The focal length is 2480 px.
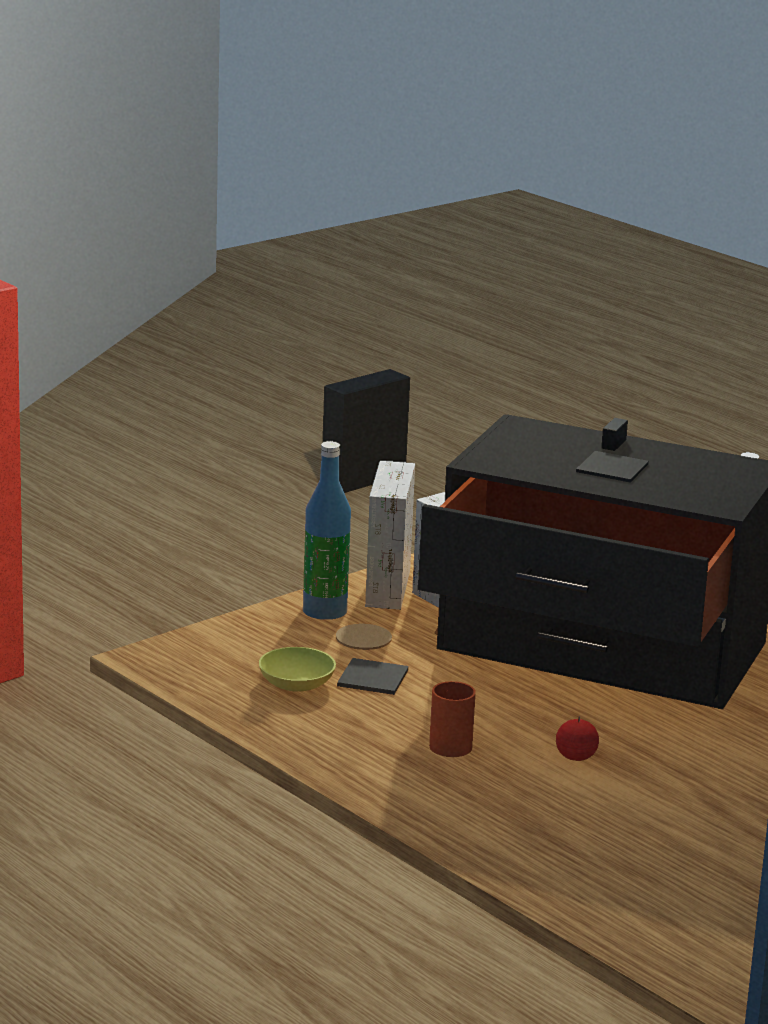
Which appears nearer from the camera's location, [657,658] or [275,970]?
[657,658]

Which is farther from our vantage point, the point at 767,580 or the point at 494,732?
the point at 767,580

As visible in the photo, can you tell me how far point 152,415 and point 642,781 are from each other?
4.273 metres

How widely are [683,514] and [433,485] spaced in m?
3.490

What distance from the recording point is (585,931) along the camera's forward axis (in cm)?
330.2

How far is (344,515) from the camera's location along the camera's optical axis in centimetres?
411.9

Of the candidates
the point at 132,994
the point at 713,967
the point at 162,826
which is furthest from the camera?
the point at 162,826

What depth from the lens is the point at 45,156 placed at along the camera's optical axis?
7.629 m

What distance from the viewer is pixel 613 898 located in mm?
3383

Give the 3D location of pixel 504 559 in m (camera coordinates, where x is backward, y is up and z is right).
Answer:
(-3.816, -0.073, 0.185)

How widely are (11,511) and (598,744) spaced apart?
2460 mm

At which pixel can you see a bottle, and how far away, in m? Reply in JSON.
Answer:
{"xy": [327, 542], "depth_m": 4.124}

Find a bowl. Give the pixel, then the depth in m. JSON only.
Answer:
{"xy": [297, 668], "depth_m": 3.984}

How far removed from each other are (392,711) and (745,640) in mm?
590

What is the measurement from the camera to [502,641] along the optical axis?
4.021m

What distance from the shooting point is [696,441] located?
304.74 inches

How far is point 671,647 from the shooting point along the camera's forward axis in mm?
3908

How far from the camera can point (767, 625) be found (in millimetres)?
4147

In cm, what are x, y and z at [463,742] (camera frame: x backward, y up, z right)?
(-373.8, -34.7, 12.0)
